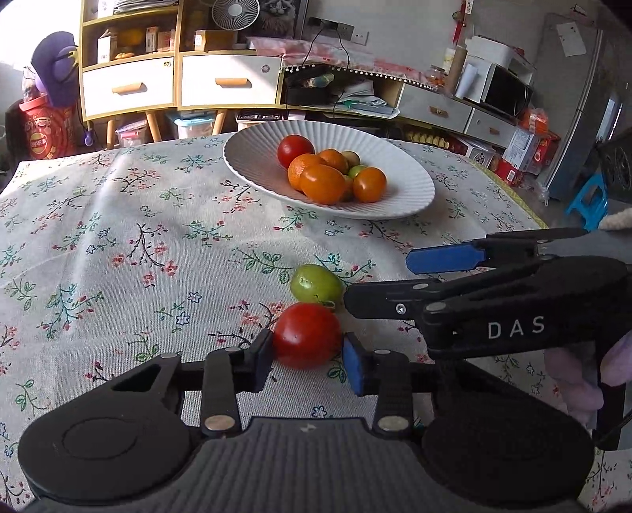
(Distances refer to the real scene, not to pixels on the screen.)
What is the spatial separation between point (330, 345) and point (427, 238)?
0.177m

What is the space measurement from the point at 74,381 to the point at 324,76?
3.757 ft

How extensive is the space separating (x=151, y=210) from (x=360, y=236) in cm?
18.1

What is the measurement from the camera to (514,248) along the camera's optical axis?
0.465ft

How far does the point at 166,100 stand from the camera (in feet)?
2.767

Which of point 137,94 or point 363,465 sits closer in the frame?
point 363,465

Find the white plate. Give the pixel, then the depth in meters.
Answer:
[411,185], 0.275 meters

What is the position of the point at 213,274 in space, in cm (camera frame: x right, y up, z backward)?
(-6.3, -0.3, -19.1)

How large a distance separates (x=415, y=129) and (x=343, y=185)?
131.7 centimetres

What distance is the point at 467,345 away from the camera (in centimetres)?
8.3

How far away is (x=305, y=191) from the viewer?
231mm

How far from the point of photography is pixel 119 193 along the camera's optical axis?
0.762 feet

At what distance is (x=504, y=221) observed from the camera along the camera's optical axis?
32.2cm

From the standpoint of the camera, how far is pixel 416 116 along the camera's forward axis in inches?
45.58

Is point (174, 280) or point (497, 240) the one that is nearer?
point (497, 240)

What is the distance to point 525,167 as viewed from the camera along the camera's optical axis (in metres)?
1.426

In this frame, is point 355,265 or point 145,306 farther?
point 355,265

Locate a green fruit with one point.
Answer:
[316,283]

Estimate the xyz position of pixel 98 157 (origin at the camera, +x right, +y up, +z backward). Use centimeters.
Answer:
(-26.7, 14.4, -28.8)
